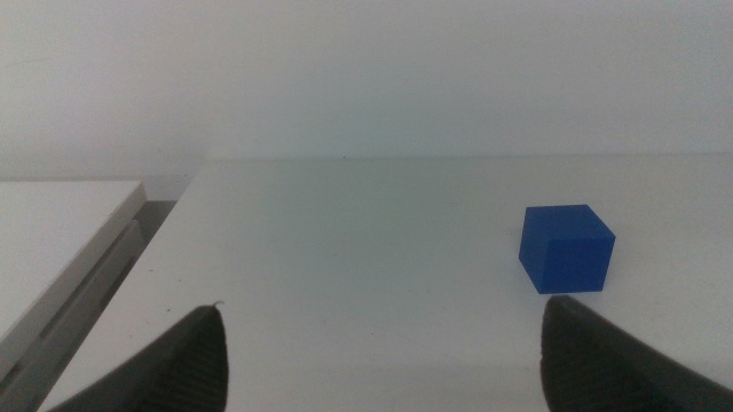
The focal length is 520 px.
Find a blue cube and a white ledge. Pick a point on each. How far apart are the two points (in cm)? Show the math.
Blue cube: at (567, 248), depth ≈ 38.2 cm
White ledge: at (57, 242), depth ≈ 47.7 cm
Gap across the image ≈ 43.0 cm
Depth gap = 47.7 − 38.2 = 9.5 cm
Distance = √(gap across the image² + depth gap²) = √(43.0² + 9.5²) = 44.0 cm
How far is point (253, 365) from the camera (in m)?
0.344
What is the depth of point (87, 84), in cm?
58.7
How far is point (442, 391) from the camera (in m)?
0.323
